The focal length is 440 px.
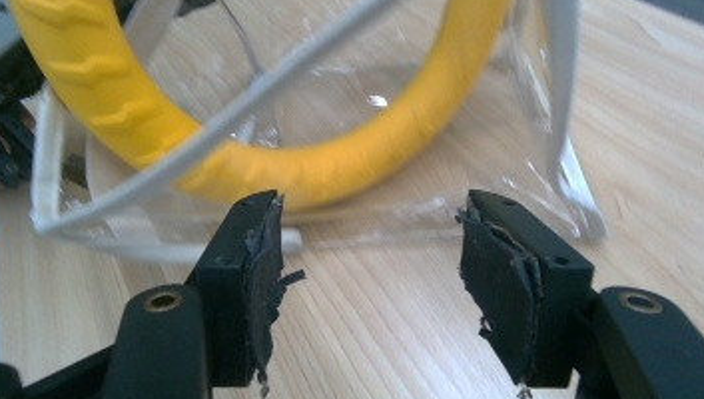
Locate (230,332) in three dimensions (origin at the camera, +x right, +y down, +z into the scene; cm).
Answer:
(-2.1, 2.3, 7.5)

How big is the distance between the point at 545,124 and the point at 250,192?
222 mm

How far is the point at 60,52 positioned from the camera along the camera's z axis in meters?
0.178

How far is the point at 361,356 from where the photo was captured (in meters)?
0.250

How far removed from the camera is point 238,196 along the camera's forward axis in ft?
0.810

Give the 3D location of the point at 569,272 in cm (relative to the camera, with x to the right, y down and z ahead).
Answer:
(3.6, 1.2, 7.2)

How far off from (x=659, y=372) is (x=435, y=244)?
0.232m

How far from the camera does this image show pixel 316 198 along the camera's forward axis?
0.280 metres

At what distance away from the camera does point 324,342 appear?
25.8 centimetres

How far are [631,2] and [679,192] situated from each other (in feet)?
0.737

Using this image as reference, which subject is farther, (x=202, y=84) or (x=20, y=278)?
(x=202, y=84)

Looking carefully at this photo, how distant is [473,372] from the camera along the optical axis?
9.31 inches

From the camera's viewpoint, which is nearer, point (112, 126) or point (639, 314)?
point (639, 314)

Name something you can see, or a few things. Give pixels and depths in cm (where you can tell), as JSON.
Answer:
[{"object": "ring", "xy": [314, 174]}, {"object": "bag", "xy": [553, 110], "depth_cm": 28.0}]

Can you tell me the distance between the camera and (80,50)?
0.592 ft

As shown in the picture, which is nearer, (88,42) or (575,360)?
(575,360)

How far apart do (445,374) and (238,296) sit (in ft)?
0.641

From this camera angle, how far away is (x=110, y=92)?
192 mm
